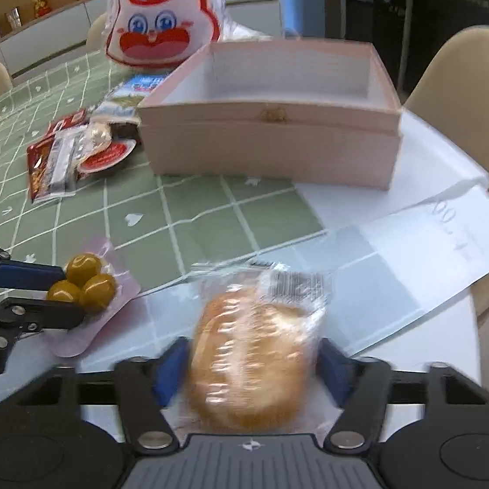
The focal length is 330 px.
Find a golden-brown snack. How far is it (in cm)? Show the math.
Position in the image: (250, 363)
Opposite edges: (192, 351), (309, 369)
Size in pixels = √((309 - 192)² + (369 - 351)²) = 118 px
Real size ≈ 4.3 cm
Depth = focal length × real size / size in pixels = 330 × 4.3 / 118 = 12.0 cm
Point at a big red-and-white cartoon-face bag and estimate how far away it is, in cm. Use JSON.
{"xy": [163, 15], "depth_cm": 38.1}
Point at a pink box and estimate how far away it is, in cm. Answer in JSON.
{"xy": [299, 110], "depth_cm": 20.3}
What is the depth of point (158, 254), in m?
0.218
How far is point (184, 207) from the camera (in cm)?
24.3
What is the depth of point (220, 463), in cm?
5.1
